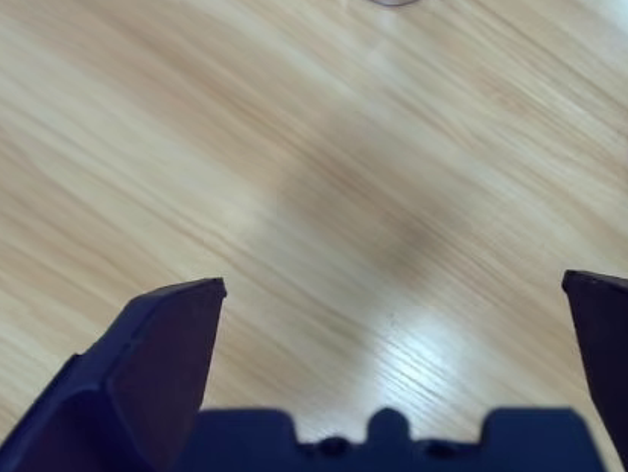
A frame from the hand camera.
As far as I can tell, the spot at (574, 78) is 30 centimetres from the camera.
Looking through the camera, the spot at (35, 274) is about 32 centimetres away.
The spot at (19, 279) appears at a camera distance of 32 centimetres.
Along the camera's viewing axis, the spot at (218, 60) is 32 centimetres out.
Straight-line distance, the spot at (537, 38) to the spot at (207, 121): 22 centimetres.
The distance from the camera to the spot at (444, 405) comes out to 28 centimetres.
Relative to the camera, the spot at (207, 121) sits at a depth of 32 centimetres.
